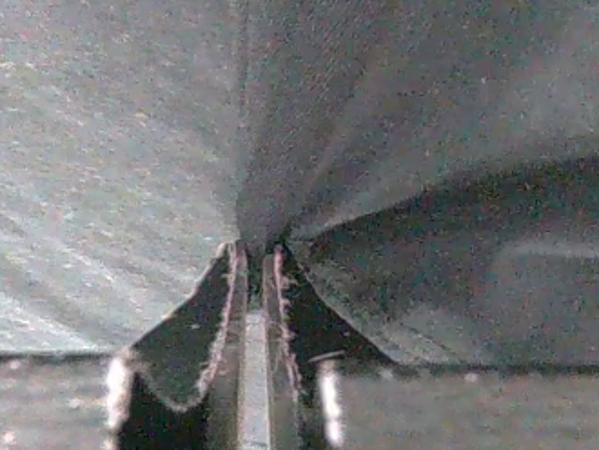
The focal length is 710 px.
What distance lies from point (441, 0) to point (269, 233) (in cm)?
7.0

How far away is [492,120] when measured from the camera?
13.9 cm

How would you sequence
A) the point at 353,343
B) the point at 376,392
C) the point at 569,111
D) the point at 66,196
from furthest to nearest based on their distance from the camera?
the point at 66,196 → the point at 569,111 → the point at 353,343 → the point at 376,392

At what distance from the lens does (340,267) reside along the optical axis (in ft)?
0.572

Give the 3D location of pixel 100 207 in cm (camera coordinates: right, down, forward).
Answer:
(-5.6, -0.5, 19.7)

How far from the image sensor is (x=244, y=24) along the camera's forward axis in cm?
12.9

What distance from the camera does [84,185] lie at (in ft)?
0.625

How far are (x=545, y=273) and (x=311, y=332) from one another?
0.091 m

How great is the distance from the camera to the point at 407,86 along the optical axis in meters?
0.135

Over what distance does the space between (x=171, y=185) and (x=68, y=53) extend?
4.4 cm

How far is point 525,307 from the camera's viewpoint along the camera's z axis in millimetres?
179

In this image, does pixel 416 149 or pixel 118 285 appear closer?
pixel 416 149

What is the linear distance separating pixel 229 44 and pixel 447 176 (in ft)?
0.176

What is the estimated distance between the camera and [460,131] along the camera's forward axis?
0.467 ft

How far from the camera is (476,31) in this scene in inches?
4.90

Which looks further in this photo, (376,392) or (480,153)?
(480,153)

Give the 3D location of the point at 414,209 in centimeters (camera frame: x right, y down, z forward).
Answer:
(2.5, -0.4, 16.0)

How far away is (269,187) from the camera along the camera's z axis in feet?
0.521

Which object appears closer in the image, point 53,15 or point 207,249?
point 53,15

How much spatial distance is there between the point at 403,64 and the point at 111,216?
0.341ft

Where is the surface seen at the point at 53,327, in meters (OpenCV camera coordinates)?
(-0.094, 0.039, 0.272)

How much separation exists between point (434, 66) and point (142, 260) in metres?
0.117

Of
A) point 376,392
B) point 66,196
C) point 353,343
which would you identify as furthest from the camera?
point 66,196
